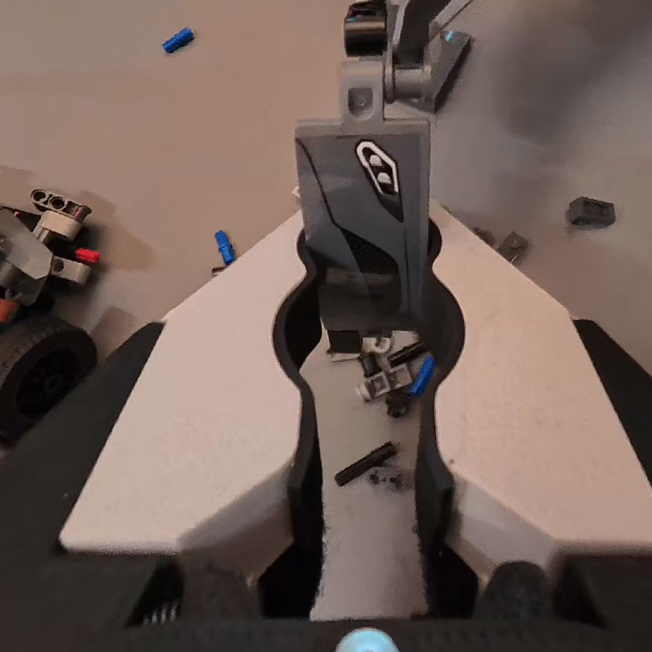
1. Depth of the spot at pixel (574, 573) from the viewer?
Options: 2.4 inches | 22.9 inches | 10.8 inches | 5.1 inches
2.4 inches
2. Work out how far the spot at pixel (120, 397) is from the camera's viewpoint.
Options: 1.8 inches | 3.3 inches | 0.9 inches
3.3 inches
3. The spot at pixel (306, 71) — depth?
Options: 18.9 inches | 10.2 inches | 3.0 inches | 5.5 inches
10.2 inches
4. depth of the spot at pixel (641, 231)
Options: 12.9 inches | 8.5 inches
8.5 inches
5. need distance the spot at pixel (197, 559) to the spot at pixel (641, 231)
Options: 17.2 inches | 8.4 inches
8.4 inches
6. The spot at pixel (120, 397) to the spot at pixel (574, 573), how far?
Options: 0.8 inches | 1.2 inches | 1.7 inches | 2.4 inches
2.4 inches
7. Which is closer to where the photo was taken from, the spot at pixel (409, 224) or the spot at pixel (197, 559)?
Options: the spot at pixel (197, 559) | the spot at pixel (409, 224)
the spot at pixel (197, 559)
